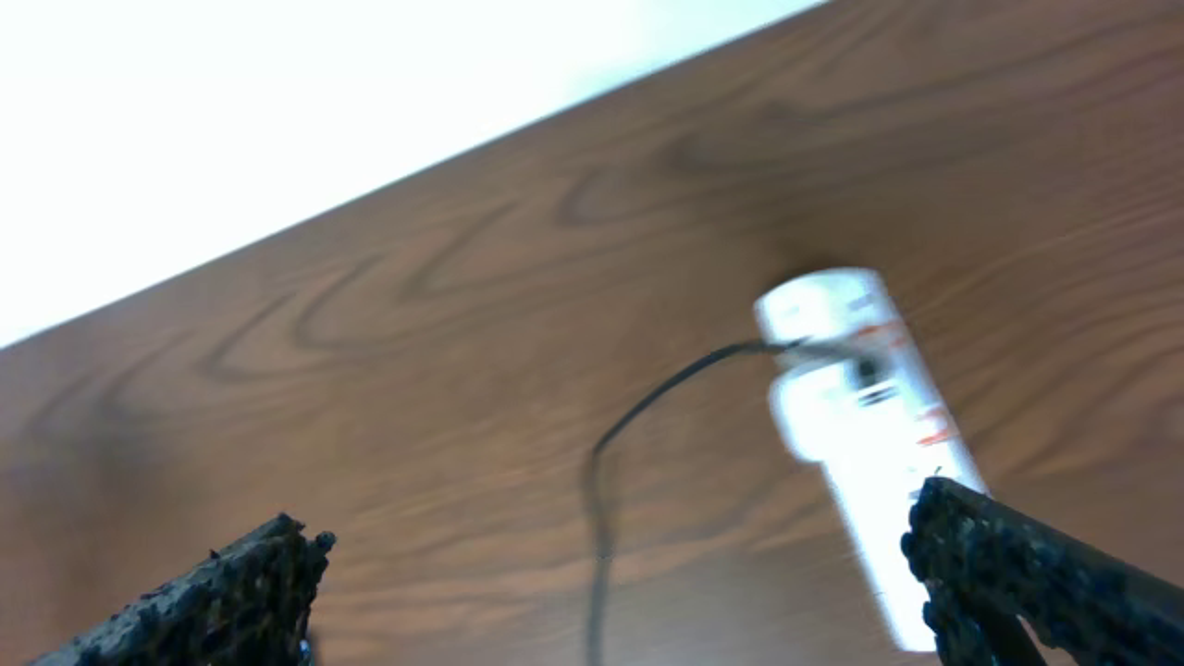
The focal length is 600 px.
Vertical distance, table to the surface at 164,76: 167 mm
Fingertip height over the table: 291 mm
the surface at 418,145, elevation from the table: 27 mm
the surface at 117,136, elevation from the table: 146 mm
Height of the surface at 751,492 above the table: 0 mm
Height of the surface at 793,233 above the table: 0 mm
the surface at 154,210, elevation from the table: 78 mm
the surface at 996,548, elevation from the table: 300 mm
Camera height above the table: 388 mm
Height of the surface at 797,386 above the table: 58 mm
